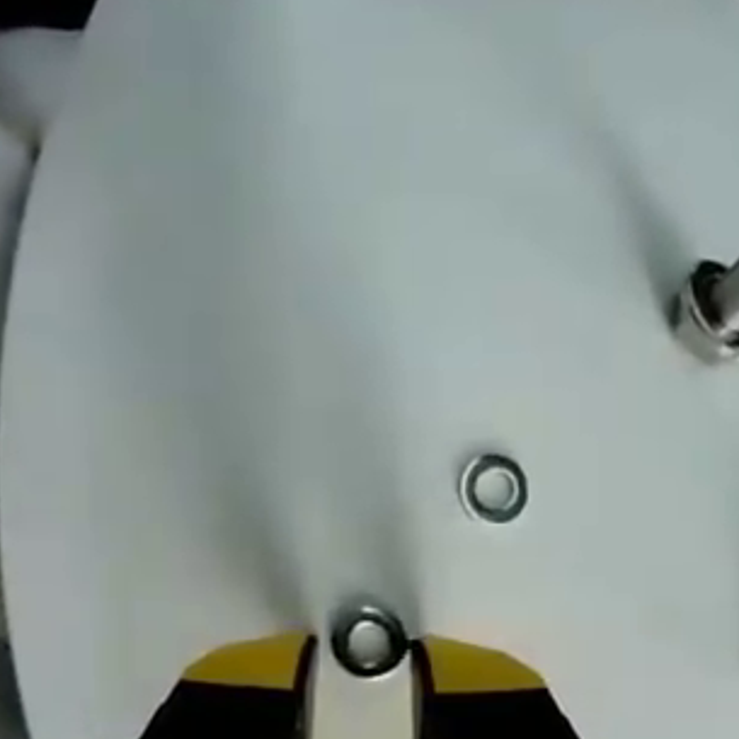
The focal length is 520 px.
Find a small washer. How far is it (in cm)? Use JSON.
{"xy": [493, 485], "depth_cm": 13.4}
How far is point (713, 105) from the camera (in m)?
0.198
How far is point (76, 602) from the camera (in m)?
0.125
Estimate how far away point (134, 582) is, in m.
0.127
